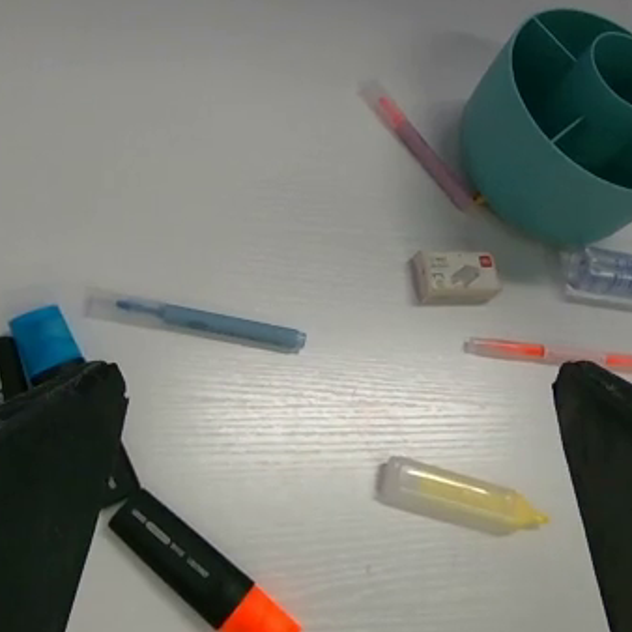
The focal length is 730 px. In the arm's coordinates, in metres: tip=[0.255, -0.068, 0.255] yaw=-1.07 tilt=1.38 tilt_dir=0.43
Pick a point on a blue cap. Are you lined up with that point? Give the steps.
Blue cap: at (43, 335)
Where the gripper would land if it went straight down: (187, 547)
Offset right in the picture: about -0.082 m
Offset up in the picture: about 0.096 m
Picture right, in the arm's axes = (cos(yaw), sin(yaw)) = (cos(-1.07), sin(-1.07)) = (0.480, -0.877)
Picture up, in the arm's axes = (-sin(yaw), cos(yaw)) = (0.877, 0.480)
Move = offset right * picture right + offset up * picture up = -0.082 * (0.480, -0.877) + 0.096 * (0.877, 0.480) = (0.045, 0.118) m
New position = tip + move = (0.255, -0.068) + (0.045, 0.118) = (0.300, 0.050) m
Length of the move = sqrt(0.045^2 + 0.118^2) = 0.126 m
Lined up (within 0.02 m)? 0.126 >= 0.02, so no
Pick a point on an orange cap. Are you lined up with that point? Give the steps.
Orange cap: at (258, 629)
Where the gripper would land if it went straight down: (187, 547)
Offset right in the picture: about 0.038 m
Offset up in the picture: about -0.035 m
Picture right, in the arm's axes = (cos(yaw), sin(yaw)) = (cos(-1.07), sin(-1.07)) = (0.480, -0.877)
Picture up, in the arm's axes = (-sin(yaw), cos(yaw)) = (0.877, 0.480)
Move = offset right * picture right + offset up * picture up = 0.038 * (0.480, -0.877) + (-0.035) * (0.877, 0.480) = (-0.012, -0.050) m
New position = tip + move = (0.255, -0.068) + (-0.012, -0.050) = (0.243, -0.118) m
Length of the move = sqrt((-0.012)^2 + (-0.050)^2) = 0.051 m
Lined up (within 0.02 m)? 0.051 >= 0.02, so no
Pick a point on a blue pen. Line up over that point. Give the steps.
Blue pen: at (176, 316)
Where the gripper would land if it went straight down: (187, 547)
Offset right in the picture: about -0.018 m
Offset up in the picture: about 0.121 m
Picture right, in the arm's axes = (cos(yaw), sin(yaw)) = (cos(-1.07), sin(-1.07)) = (0.480, -0.877)
Picture up, in the arm's axes = (-sin(yaw), cos(yaw)) = (0.877, 0.480)
Move = offset right * picture right + offset up * picture up = -0.018 * (0.480, -0.877) + 0.121 * (0.877, 0.480) = (0.097, 0.074) m
New position = tip + move = (0.255, -0.068) + (0.097, 0.074) = (0.352, 0.006) m
Length of the move = sqrt(0.097^2 + 0.074^2) = 0.122 m
Already lined up (within 0.02 m)? 0.122 >= 0.02, so no
